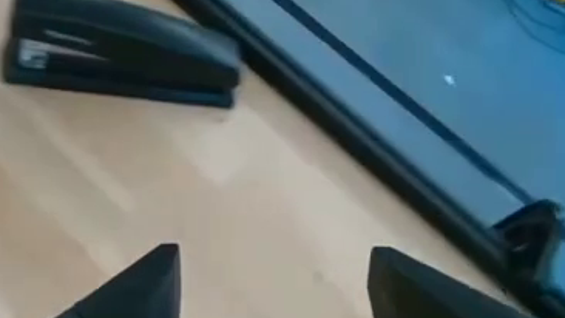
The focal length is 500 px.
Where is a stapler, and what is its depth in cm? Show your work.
Pixel: (121, 56)
Edges: (10, 30), (240, 68)
Size in the image = √((240 - 10)² + (68 - 30)²) = 233 px
Actual size ≈ 14.3 cm
Depth = focal length · actual size / size in the image = 500 · 14.3 / 233 = 30.7 cm
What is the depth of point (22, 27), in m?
0.285
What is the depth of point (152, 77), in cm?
33.0
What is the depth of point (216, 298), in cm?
28.8
